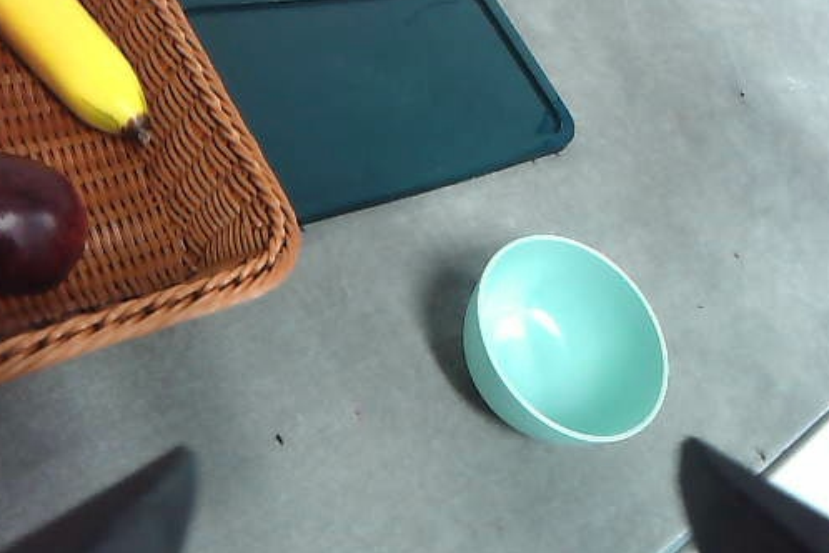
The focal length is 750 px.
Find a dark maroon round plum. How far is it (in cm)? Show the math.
Position in the image: (4, 222)
Endpoints: (4, 154), (4, 295)
Size in the image = 295 - 154 = 141 px
Physical size ≈ 5.6 cm
Distance = focal length × physical size / size in the image = 750 × 5.6 / 141 = 29.8 cm
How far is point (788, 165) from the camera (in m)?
0.69
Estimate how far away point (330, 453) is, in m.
0.37
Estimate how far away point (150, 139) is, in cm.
38.4
